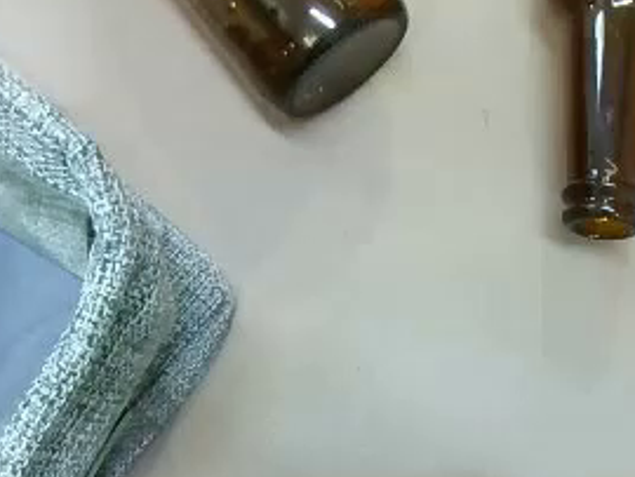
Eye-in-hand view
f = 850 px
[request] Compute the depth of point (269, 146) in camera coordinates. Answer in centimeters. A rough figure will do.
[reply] Around 29 centimeters.
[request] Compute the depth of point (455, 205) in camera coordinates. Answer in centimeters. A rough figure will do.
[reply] Around 28 centimeters.
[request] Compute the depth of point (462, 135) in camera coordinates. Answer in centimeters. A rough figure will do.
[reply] Around 29 centimeters.
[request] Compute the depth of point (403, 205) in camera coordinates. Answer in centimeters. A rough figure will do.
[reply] Around 28 centimeters.
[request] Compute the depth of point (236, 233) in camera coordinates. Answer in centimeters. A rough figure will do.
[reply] Around 28 centimeters.
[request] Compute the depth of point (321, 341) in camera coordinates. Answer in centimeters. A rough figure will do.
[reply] Around 27 centimeters.
